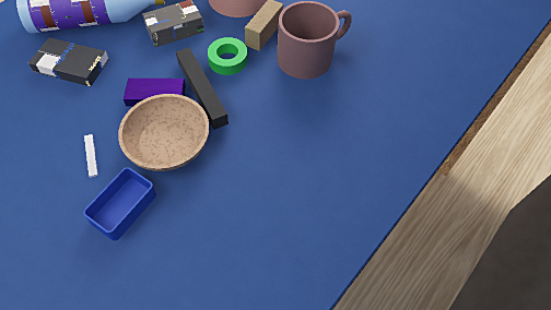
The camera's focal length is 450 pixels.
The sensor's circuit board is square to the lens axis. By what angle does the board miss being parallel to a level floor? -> approximately 31°
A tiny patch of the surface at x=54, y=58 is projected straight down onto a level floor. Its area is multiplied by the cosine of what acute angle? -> approximately 0°
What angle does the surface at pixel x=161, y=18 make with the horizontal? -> approximately 0°
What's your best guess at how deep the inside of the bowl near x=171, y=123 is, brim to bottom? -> approximately 0.025 metres
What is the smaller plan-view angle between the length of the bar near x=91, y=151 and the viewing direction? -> approximately 23°
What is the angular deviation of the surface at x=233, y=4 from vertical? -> approximately 0°
